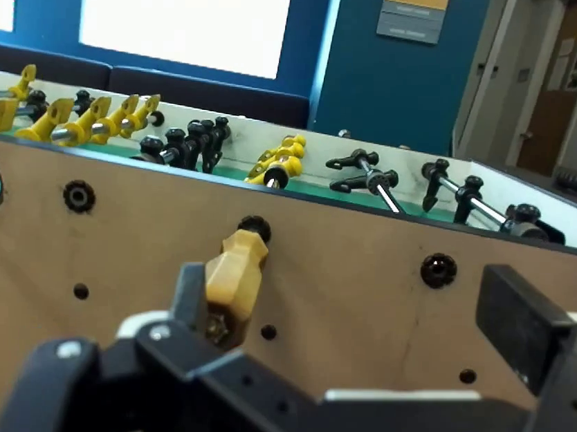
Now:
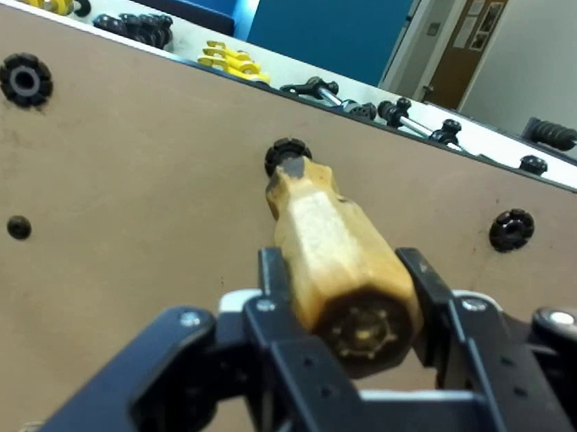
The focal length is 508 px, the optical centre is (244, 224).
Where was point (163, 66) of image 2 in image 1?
[161, 177]
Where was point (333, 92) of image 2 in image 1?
[371, 161]
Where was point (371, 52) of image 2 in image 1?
[433, 114]
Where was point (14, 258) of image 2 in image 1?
[79, 313]
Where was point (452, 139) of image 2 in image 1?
[475, 193]
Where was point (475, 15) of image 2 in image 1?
[566, 55]
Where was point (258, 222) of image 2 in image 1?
hidden
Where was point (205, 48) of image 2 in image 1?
[257, 137]
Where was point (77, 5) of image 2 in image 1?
[153, 118]
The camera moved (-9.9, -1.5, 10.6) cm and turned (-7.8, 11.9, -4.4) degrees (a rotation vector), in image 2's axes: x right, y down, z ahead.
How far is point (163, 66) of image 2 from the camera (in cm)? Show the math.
Same point in image 1: (161, 177)
Lens distortion: small
With the camera's turn undone = (161, 177) rotated by (7.8, -11.9, 4.4) degrees = (51, 90)
Parallax in x = 51 - 163 = -112 px
Pixels from centre = 51 - 244 = -193 px
Depth = (focal length * move right - pixels from centre * move ahead) / parallax = (508 * (-9.9) - (-193) * 10.6) / (-112) = (-5029.2 - (-2045.8)) / (-112) = -2983.4 / (-112) = 26.6 cm
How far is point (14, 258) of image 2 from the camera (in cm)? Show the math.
Same point in image 1: (79, 313)
Lens distortion: small
With the camera's turn undone = (79, 313) rotated by (7.8, -11.9, 4.4) degrees = (-49, 230)
Parallax in x = -49 - 14 = -63 px
Pixels from centre = -49 - 244 = -293 px
Depth = (focal length * move right - pixels from centre * move ahead) / parallax = (508 * (-9.9) - (-293) * 10.6) / (-63) = (-5029.2 - (-3105.8)) / (-63) = -1923.4 / (-63) = 30.5 cm
